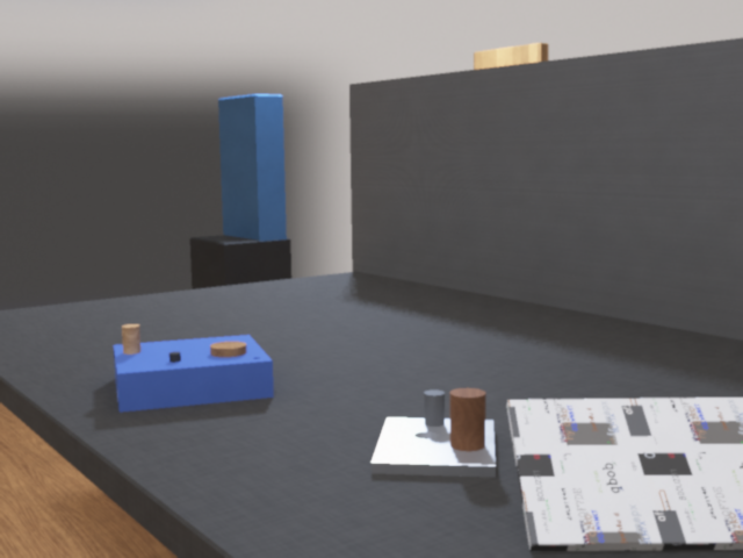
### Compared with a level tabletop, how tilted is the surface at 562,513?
approx. 30 deg

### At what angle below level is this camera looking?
approx. 8 deg

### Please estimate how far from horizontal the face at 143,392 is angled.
approx. 90 deg

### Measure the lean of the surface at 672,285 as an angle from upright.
approx. 0 deg

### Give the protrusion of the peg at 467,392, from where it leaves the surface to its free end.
approx. 4 cm

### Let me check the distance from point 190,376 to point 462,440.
approx. 28 cm

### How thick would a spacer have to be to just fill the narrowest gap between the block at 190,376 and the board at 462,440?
approx. 14 cm

